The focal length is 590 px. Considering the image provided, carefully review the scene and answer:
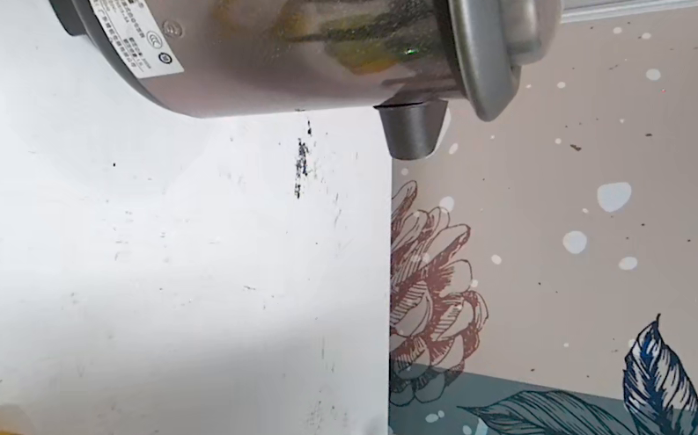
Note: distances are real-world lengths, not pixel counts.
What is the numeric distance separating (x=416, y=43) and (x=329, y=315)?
0.398m

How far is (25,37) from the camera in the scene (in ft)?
0.728

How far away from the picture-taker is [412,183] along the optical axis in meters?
0.831

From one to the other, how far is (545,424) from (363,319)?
0.770ft

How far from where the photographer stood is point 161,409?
1.063 ft

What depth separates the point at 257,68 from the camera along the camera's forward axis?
226 mm

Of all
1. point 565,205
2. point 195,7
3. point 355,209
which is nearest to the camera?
point 195,7

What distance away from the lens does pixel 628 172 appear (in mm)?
745

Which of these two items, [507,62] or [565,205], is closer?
[507,62]

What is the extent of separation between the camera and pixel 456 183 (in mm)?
811

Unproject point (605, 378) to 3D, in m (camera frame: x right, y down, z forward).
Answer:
(0.255, 0.154, 0.734)

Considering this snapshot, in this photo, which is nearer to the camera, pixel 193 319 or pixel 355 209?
pixel 193 319

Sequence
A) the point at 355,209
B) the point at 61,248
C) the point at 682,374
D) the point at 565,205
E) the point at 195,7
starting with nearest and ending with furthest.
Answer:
the point at 195,7
the point at 61,248
the point at 355,209
the point at 682,374
the point at 565,205

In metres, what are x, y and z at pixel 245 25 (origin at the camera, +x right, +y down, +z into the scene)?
(-0.037, -0.065, 0.207)

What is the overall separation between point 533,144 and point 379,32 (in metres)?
0.615

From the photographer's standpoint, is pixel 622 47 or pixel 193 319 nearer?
pixel 193 319

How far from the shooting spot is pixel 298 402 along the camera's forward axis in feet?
1.667

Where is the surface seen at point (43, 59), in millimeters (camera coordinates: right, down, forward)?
(-133, -65, 233)

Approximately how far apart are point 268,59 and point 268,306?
262 mm

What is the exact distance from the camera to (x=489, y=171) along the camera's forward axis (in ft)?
2.621

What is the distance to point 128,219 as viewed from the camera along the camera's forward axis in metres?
0.292

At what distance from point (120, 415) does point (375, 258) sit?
0.445 meters

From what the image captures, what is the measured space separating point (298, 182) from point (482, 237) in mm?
351
